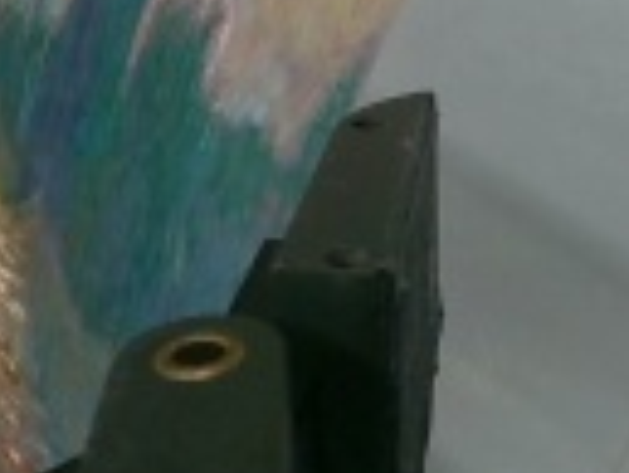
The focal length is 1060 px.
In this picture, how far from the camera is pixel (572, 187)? About 104 millimetres from the camera.
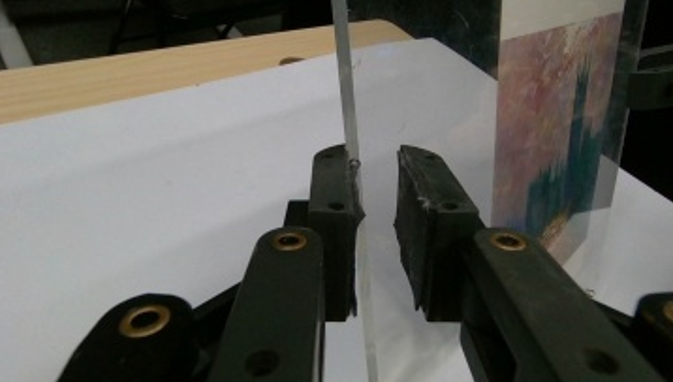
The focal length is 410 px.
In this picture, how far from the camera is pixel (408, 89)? About 102 millimetres from the camera.
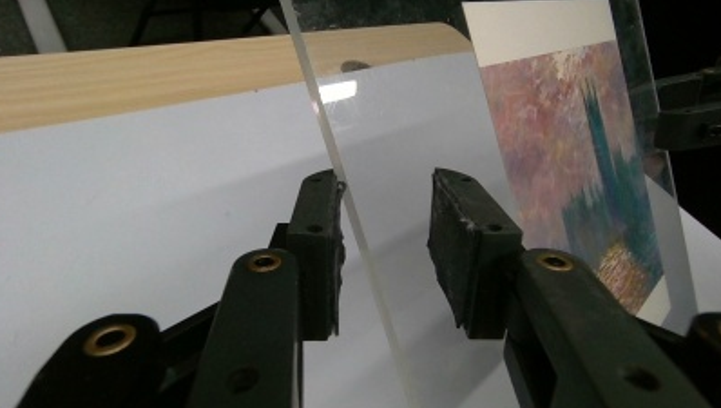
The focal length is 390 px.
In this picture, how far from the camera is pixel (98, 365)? About 52 millimetres from the camera.
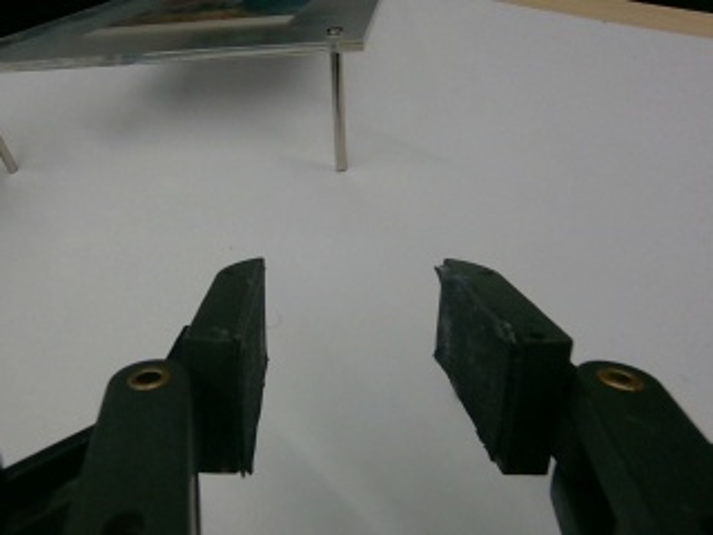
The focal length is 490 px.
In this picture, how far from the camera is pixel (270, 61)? About 371 millimetres from the camera.
